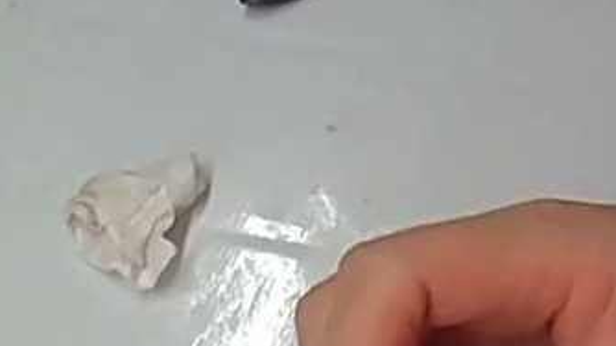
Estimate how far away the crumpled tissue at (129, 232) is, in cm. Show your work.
Edge pixels: (67, 205), (201, 204)
Physical size ≈ 3.9 cm
Size in pixels = √((201 − 67)² + (205 − 204)²) = 134 px
Focal length ≈ 1100 px
Depth = focal length × physical size ÷ size in pixels = 1100 × 3.9 ÷ 134 = 32.0 cm
